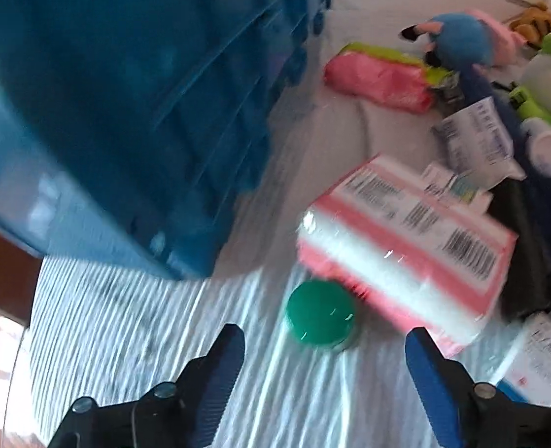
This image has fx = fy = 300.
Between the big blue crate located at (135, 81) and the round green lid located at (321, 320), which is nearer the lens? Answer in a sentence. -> Of the round green lid located at (321, 320) and the big blue crate located at (135, 81), nearest the camera position is the big blue crate.
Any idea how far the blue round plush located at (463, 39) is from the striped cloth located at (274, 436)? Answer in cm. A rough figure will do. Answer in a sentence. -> The Euclidean distance from the blue round plush located at (463, 39) to the striped cloth located at (274, 436) measures 48 cm.
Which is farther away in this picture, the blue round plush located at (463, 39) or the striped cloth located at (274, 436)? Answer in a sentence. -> Between the blue round plush located at (463, 39) and the striped cloth located at (274, 436), the one lying at greater depth is the blue round plush.
